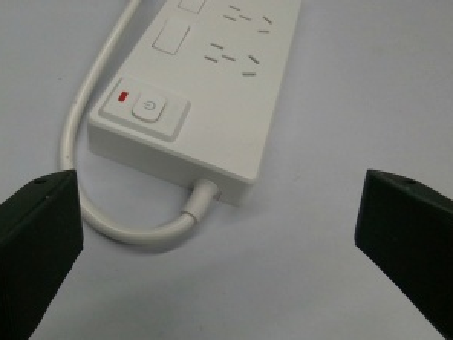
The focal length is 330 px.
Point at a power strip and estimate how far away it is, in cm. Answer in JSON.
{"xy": [182, 112], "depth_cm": 16.6}
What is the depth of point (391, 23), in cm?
29.3
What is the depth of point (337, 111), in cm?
22.3
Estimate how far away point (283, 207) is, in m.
0.180
